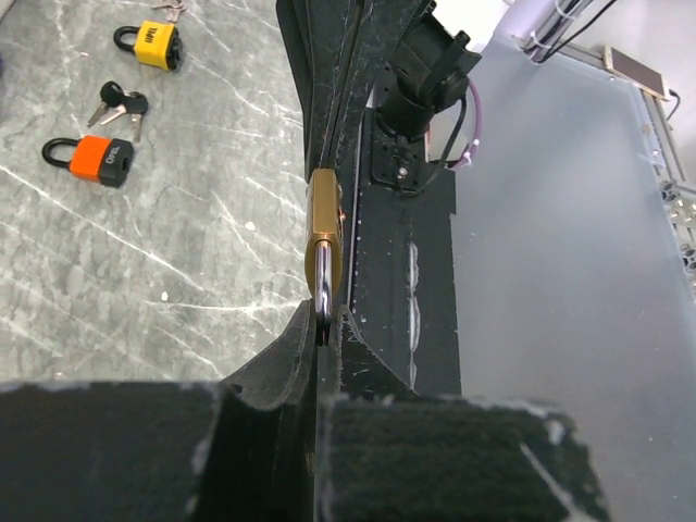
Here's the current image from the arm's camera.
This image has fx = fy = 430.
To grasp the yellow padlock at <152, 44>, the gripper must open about 0.047 m.
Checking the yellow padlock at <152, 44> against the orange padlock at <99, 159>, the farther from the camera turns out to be the yellow padlock.
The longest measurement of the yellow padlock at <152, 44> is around 0.069 m.
